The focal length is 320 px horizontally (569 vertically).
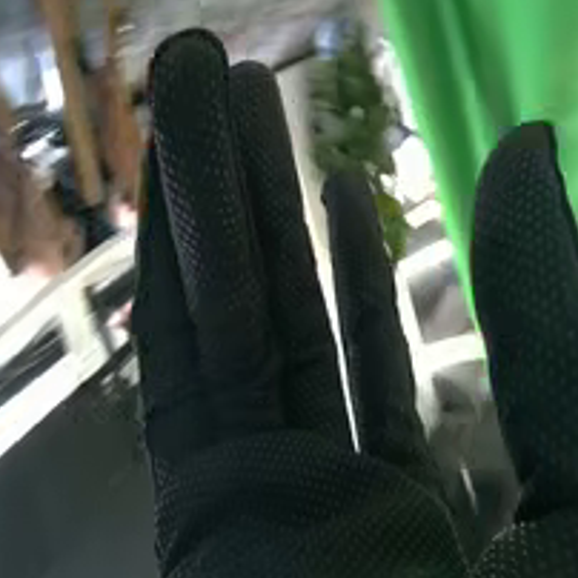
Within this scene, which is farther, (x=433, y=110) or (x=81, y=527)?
(x=433, y=110)

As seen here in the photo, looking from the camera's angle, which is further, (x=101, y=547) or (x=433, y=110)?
(x=433, y=110)

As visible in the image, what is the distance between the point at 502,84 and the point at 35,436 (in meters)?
1.448

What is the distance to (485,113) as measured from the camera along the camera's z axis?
1174 millimetres

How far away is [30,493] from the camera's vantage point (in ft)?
2.091

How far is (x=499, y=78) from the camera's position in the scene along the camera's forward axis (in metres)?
1.105

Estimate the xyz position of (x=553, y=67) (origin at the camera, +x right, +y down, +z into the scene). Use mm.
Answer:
(832, -393, 988)

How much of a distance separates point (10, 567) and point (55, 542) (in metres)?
0.070

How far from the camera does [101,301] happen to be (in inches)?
24.40

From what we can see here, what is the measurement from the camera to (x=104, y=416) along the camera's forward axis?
692 mm

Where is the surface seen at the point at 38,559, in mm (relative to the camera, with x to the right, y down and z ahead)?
(-479, 291, 625)

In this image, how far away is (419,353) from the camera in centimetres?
358.1

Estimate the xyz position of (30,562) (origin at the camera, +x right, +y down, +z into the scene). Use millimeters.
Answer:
(-492, 292, 621)

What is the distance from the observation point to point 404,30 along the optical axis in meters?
1.205

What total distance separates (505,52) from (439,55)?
21.3 cm

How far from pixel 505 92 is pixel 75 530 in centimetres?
142.9

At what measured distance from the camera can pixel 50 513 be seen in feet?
2.109

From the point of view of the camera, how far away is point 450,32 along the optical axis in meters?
1.171

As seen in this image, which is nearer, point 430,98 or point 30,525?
point 30,525

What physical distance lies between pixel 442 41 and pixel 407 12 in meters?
0.142

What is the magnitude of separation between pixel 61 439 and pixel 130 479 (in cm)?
14.1
